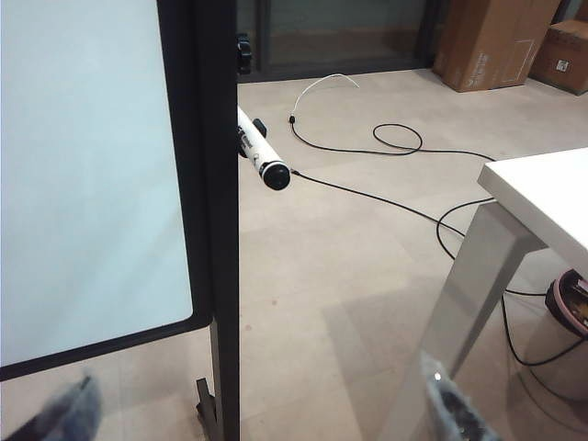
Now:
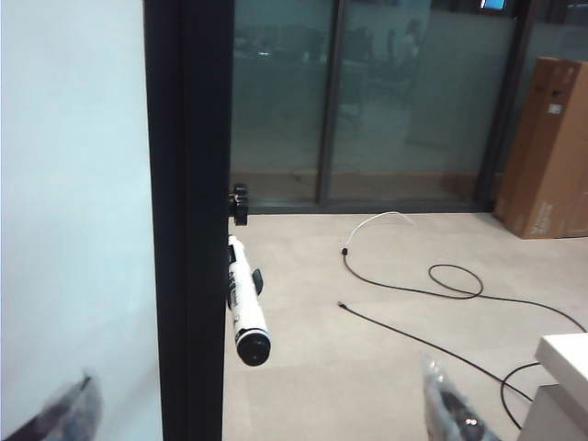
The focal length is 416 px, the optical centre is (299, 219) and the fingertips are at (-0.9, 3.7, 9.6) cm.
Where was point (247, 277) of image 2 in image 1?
[251, 125]
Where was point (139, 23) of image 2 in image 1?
out of view
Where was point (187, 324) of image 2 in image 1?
[207, 170]
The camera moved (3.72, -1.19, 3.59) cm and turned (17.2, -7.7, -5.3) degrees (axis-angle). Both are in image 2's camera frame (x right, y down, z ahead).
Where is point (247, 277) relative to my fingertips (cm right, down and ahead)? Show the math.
Same point in image 1: (251, 125)
Lens distortion: small
Without the rotation = (251, 125) rotated by (-17.2, 7.7, 5.3) degrees = (311, 250)
Shift in x = 311 − 247 = 64 px
Pixels from centre = 311 − 299 = 12 px
Depth = (focal length × move right − pixels from centre × move ahead) / shift = (416 × 3.72 − 12 × 3.59) / 64 = (1547.52 − 43.08) / 64 = 1504.44 / 64 = 23.5 cm
Right of the camera = (x − centre x) × depth / focal length = (247 − 299) × 23.5 / 416 = -2.9 cm
Down from the camera = (y − centre y) × depth / focal length = (277 − 219) × 23.5 / 416 = 3.3 cm
From the fingertips = (right, down, depth) − fingertips = (-2.9, 3.3, 23.5) − (-0.9, 3.7, 9.6) = (-2.0, -0.4, 13.9) cm
Would closing now pinch that exact spot? no
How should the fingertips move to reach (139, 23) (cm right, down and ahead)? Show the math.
Same point in image 1: out of view, so can't triangulate
Estimated depth ≈ 17.4 cm
Right of the camera = (x − centre x) × depth / focal length = (139 − 299) × 17.4 / 416 = -6.7 cm
Down from the camera = (y − centre y) × depth / focal length = (23 − 219) × 17.4 / 416 = -8.2 cm
From the fingertips = (right, down, depth) − fingertips = (-6.7, -8.2, 17.4) − (-0.9, 3.7, 9.6) = (-5.8, -11.9, 7.8) cm
Would closing now pinch that exact spot? no
